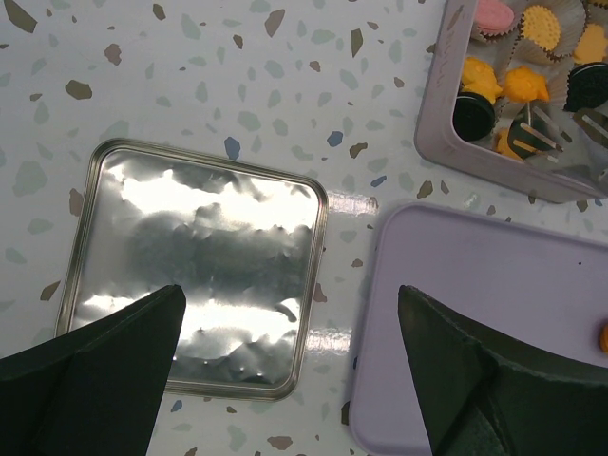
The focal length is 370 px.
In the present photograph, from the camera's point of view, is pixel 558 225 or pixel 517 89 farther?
pixel 558 225

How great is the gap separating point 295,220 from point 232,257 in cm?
6.1

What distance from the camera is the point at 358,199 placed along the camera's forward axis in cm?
32.6

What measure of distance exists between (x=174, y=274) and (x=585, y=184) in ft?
1.146

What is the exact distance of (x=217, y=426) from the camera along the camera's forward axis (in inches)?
11.70

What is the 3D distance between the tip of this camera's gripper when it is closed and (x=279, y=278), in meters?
0.162

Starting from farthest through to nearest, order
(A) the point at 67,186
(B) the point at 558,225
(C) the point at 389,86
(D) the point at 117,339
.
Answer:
1. (B) the point at 558,225
2. (C) the point at 389,86
3. (A) the point at 67,186
4. (D) the point at 117,339

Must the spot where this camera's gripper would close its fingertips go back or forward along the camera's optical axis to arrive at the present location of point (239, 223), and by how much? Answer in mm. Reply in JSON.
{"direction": "forward", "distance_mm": 156}

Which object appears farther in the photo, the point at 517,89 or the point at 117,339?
the point at 517,89

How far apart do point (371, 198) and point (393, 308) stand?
0.327 ft

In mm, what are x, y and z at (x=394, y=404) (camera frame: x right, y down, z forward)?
(75, 154, 326)

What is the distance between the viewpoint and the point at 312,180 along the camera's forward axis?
0.316m

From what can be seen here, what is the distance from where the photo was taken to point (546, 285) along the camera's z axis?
0.362 m

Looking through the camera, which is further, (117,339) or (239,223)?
(239,223)

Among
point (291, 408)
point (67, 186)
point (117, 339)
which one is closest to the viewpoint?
point (117, 339)

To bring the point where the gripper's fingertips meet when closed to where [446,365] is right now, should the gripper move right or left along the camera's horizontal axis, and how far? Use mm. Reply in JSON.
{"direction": "right", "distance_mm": 45}

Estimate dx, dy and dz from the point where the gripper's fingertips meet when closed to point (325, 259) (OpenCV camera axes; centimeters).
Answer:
(2.1, 0.0, 17.1)

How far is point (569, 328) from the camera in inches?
14.40

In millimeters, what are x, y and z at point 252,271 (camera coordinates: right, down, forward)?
(-48, 33, 305)

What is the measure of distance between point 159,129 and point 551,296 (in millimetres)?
394

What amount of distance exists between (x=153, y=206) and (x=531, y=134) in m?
0.319

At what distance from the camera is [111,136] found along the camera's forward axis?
28.6cm

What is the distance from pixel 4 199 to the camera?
0.270 metres

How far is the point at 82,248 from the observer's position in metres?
0.279

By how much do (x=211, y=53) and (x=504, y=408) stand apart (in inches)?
12.50

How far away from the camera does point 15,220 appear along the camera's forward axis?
271mm

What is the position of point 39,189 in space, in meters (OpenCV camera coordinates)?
(-0.203, -0.031, 0.275)
